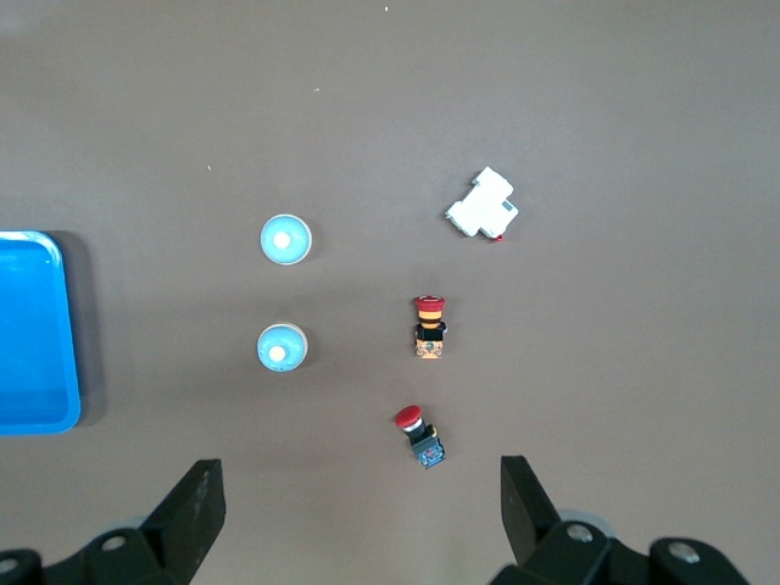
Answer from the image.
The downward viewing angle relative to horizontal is 82 deg.
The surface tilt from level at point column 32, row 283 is 1 deg.
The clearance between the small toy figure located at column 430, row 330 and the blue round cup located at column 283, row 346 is 14 cm.
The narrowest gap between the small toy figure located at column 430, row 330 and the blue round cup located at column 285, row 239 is 15 cm.
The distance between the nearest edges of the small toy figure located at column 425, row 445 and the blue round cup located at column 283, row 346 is 15 cm.
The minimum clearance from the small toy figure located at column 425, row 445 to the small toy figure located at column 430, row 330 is 7 cm.
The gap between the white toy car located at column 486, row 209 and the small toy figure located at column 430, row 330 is 9 cm.
